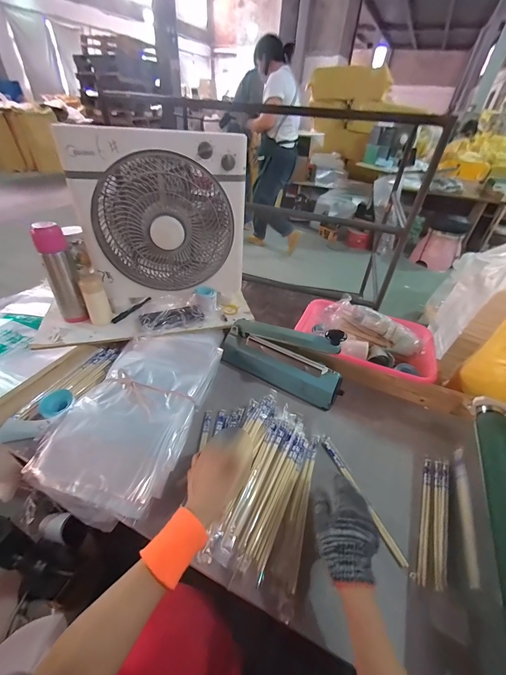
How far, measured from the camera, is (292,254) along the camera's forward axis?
2598 millimetres

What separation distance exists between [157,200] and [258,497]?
66.5cm

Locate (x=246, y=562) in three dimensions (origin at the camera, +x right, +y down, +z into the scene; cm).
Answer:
(-0.9, 32.8, 41.7)

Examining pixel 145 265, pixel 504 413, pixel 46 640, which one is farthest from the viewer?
pixel 145 265

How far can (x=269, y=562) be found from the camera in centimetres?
42.2

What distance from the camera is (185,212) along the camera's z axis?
0.714 m

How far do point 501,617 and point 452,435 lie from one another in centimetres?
32.9

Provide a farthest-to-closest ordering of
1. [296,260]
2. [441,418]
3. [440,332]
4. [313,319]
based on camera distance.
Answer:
1. [296,260]
2. [440,332]
3. [313,319]
4. [441,418]

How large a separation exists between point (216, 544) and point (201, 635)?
0.129m

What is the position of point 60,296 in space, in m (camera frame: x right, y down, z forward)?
(-0.485, -0.103, 0.719)

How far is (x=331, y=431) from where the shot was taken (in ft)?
2.050

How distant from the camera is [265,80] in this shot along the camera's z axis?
199.2 cm

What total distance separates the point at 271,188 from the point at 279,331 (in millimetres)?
1923

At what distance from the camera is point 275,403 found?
24.77 inches

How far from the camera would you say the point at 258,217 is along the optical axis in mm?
2464

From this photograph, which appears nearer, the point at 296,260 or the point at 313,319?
the point at 313,319

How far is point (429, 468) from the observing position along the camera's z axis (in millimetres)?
564

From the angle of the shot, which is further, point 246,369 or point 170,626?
point 246,369

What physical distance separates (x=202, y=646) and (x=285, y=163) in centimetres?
245.6

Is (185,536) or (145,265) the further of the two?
(145,265)

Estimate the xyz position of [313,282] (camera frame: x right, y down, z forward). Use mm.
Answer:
(568, -516, 2689)

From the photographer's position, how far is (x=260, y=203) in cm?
231.9

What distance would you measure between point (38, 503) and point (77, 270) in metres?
0.726
